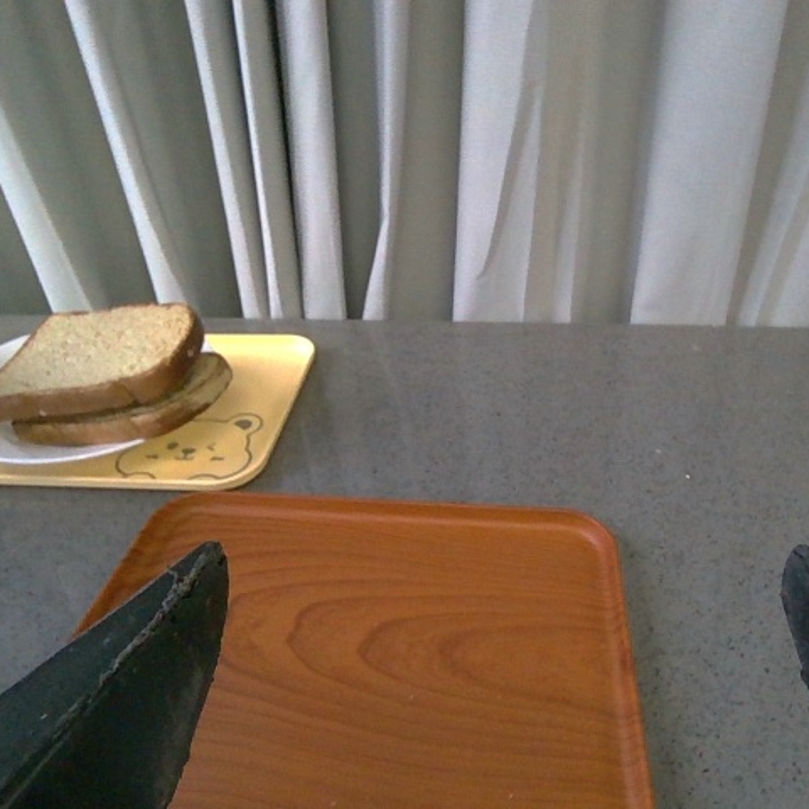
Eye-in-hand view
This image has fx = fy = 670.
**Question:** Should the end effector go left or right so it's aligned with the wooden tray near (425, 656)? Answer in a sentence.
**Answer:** The side of the gripper that the wooden tray near (425, 656) is on is the left.

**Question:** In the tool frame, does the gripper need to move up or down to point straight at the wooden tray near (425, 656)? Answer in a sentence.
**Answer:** In the tool frame, pointing straight at the wooden tray near (425, 656) requires the gripper to move down.

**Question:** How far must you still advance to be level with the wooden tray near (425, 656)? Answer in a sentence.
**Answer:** The axial distance from the jaws to the wooden tray near (425, 656) is 17.5 centimeters.

